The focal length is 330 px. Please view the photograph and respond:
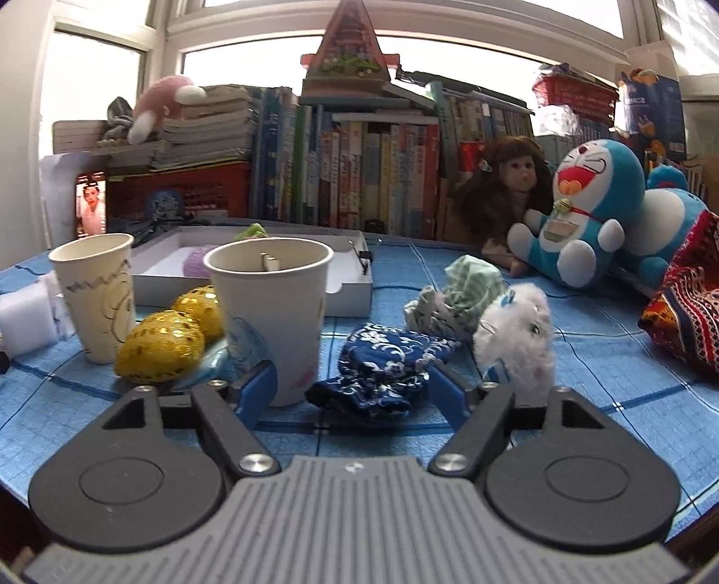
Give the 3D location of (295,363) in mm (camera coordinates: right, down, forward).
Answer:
(-35, 43, 185)

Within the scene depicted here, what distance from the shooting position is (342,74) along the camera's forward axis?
0.605 metres

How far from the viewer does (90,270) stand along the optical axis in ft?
0.588

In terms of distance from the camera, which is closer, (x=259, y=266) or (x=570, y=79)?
(x=259, y=266)

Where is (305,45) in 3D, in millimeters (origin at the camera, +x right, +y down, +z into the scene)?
(-135, -628, 695)

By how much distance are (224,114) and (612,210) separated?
66.0 cm

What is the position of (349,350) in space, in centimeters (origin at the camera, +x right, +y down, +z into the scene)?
(-0.5, 3.9, 20.7)

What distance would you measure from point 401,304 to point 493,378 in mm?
167

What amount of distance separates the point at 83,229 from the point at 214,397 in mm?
707

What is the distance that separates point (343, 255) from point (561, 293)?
31.7 centimetres

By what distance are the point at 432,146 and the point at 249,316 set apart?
0.548 metres

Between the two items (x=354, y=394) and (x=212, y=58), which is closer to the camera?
(x=354, y=394)

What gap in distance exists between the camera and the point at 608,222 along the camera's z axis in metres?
0.321

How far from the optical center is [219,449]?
0.060 meters

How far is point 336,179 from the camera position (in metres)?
0.631

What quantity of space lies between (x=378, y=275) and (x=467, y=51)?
2.266 feet

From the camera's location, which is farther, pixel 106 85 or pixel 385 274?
pixel 106 85

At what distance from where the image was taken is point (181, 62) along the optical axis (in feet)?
2.311

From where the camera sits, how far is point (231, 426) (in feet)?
0.226

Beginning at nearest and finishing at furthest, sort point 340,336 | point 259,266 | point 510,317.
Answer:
point 510,317 < point 259,266 < point 340,336

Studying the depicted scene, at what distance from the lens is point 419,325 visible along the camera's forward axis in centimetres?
25.8

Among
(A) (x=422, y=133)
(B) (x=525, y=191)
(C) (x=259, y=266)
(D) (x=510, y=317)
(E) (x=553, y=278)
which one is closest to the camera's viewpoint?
(D) (x=510, y=317)

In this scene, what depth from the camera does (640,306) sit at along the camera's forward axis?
35.3 centimetres
